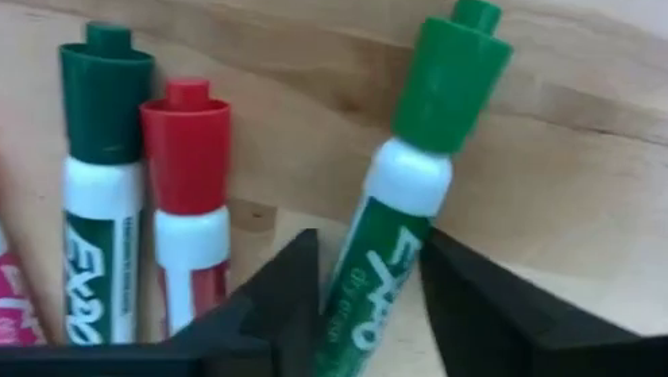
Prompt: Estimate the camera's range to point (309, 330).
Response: Point (309, 330) sits about 0.081 metres away.

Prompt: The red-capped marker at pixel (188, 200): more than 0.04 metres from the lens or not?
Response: yes

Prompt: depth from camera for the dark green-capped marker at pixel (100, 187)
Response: Around 0.098 metres.

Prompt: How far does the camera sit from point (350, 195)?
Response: I'd say 0.112 metres.

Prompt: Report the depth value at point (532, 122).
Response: It's roughly 0.101 metres from the lens.

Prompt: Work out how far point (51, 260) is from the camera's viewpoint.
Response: About 0.128 metres from the camera.

